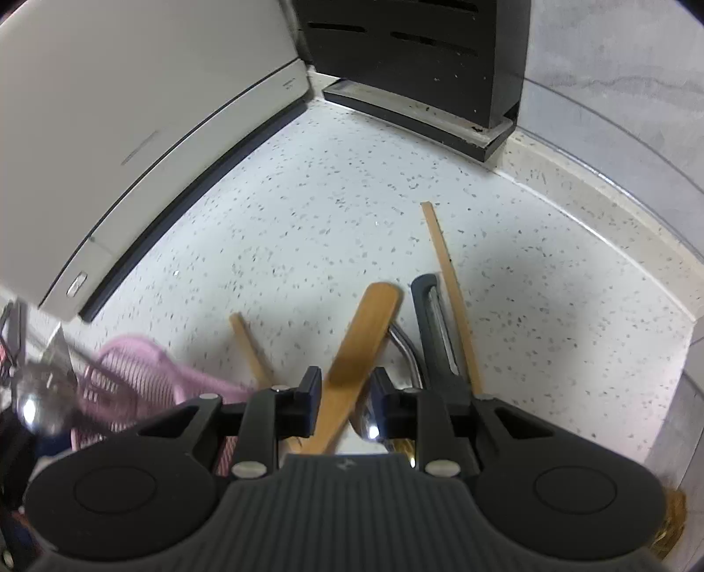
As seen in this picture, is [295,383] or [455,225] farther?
[455,225]

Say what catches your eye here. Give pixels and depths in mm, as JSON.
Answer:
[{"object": "table", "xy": [307, 210], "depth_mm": 260}, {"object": "wooden spatula", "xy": [361, 346], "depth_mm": 190}]

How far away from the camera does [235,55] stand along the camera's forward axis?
228 mm

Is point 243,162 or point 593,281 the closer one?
point 593,281

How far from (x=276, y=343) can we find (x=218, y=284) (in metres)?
0.075

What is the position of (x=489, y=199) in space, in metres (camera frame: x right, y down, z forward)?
(0.110, -0.074, 0.228)

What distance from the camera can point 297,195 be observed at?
26.9 centimetres

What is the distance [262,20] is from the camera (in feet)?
0.712

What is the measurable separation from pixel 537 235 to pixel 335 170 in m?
0.175

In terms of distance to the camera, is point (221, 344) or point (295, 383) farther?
point (221, 344)

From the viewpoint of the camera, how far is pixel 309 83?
313 millimetres

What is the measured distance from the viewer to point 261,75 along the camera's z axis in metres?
0.262

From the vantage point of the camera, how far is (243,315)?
0.757ft

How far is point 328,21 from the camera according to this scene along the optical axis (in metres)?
0.172

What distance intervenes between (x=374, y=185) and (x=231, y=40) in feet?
0.629

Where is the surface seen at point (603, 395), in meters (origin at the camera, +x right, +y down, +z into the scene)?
(0.162, 0.063, 0.153)

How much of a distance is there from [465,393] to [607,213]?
16.7cm

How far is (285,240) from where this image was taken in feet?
0.824
